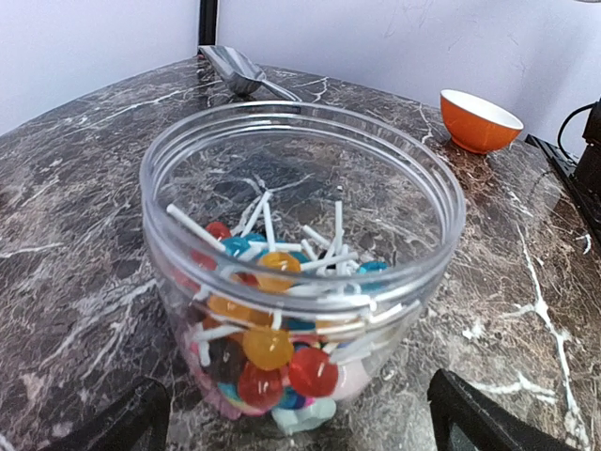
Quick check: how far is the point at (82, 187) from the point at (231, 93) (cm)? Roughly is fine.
About 26 centimetres.

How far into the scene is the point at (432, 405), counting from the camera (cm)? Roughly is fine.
About 9 centimetres.

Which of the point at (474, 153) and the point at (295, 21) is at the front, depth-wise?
The point at (474, 153).

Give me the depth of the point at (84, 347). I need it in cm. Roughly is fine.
About 13 centimetres.

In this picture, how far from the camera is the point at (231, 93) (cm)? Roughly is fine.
About 41 centimetres.

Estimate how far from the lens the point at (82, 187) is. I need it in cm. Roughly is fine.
About 22 centimetres.

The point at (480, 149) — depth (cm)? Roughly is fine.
About 35 centimetres.

